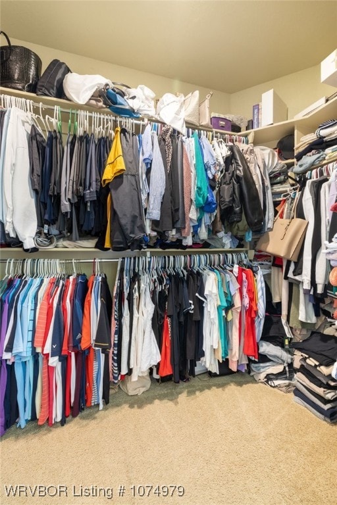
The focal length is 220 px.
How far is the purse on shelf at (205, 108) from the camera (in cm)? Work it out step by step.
Opposite edges: (208, 93), (207, 127)
True span ≈ 30.8 cm
Apparent span = √((208 − 207)² + (127 − 93)²) = 34 px
Distance from the camera = focal length × true span / apparent span = 220 × 30.8 / 34 = 199.3 cm
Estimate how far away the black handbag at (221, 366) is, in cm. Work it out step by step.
Opposite edges: (208, 373), (236, 371)
True span ≈ 27.2 cm
Apparent span = √((236 − 208)² + (373 − 371)²) = 28 px
Distance from the camera = focal length × true span / apparent span = 220 × 27.2 / 28 = 213.7 cm
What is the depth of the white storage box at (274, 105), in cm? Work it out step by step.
Opposite edges: (273, 89), (273, 124)
True span ≈ 33.9 cm
Apparent span = 124 − 89 = 35 px
Distance from the camera = focal length × true span / apparent span = 220 × 33.9 / 35 = 213.1 cm
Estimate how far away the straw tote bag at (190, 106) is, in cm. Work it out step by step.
Opposite edges: (196, 90), (195, 125)
True span ≈ 31.0 cm
Apparent span = √((196 − 195)² + (125 − 90)²) = 35 px
Distance from the camera = focal length × true span / apparent span = 220 × 31.0 / 35 = 194.9 cm
